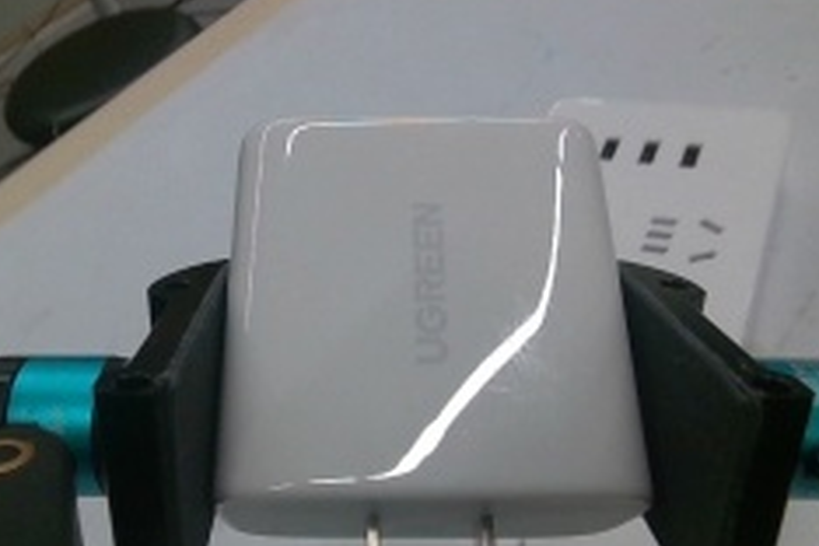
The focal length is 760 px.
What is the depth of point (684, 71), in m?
0.342
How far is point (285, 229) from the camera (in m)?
0.080
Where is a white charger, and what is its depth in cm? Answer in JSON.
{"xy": [428, 404], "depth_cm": 7.2}
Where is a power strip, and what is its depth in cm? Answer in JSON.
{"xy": [691, 159], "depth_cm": 26.3}
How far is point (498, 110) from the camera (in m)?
0.360
